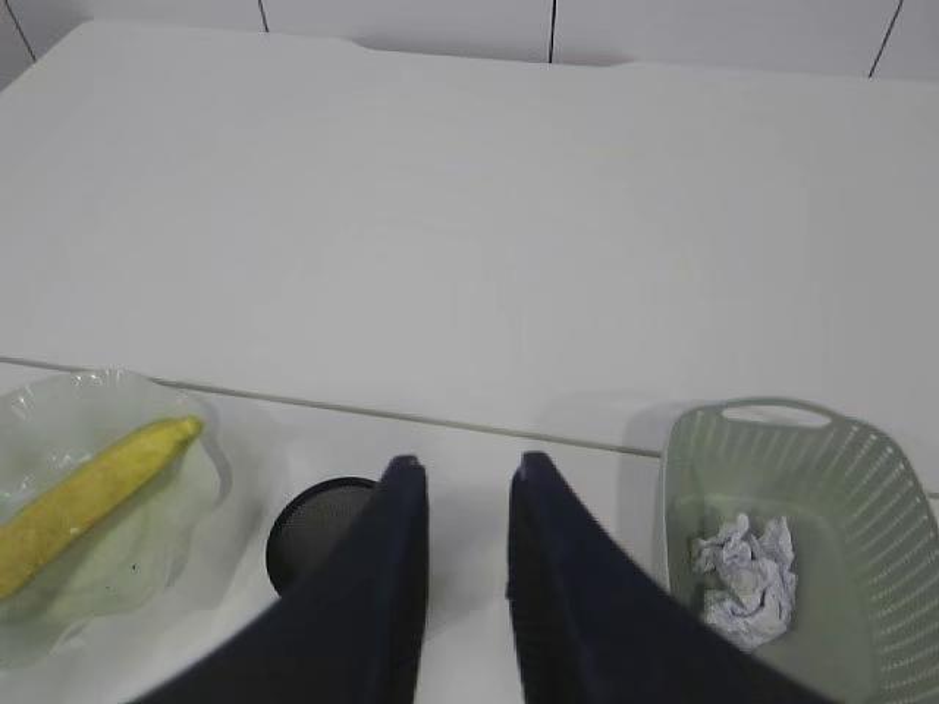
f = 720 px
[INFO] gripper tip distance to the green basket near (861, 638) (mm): 449
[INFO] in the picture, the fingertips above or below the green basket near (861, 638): above
